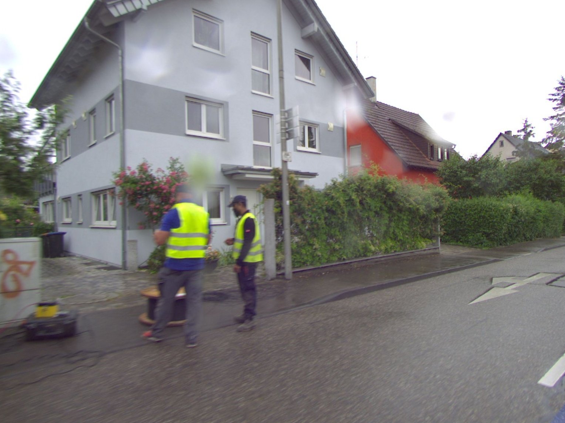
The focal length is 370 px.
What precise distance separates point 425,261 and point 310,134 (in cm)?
803

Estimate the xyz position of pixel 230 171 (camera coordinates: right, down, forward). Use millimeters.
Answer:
(-1740, -1309, 12546)

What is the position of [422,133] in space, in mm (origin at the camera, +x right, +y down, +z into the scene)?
(8886, -4741, 23051)

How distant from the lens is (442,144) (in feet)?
78.7

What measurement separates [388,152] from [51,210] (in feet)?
61.8

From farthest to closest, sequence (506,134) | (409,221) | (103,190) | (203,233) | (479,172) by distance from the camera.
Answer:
(506,134), (479,172), (103,190), (409,221), (203,233)

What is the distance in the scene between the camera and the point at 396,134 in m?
22.8

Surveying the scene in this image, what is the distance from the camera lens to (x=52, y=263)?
12839 millimetres

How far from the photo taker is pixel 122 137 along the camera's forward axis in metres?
10.8

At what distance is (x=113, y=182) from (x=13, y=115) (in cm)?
471

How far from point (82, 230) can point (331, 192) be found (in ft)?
35.2

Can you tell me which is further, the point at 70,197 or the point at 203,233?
the point at 70,197

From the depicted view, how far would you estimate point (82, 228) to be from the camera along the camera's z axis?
1469cm

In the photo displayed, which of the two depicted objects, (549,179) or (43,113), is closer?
(43,113)

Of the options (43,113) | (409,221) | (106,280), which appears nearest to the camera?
(43,113)

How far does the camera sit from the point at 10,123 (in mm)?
4751

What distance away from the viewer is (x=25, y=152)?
5.14 meters

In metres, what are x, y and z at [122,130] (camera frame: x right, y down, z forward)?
(-4.61, -2.24, 10.75)

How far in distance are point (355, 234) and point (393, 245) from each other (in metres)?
2.02

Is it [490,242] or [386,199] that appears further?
[490,242]

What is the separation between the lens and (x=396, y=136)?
22552mm

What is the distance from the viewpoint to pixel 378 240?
1039 centimetres

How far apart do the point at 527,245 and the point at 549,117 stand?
27.8 metres
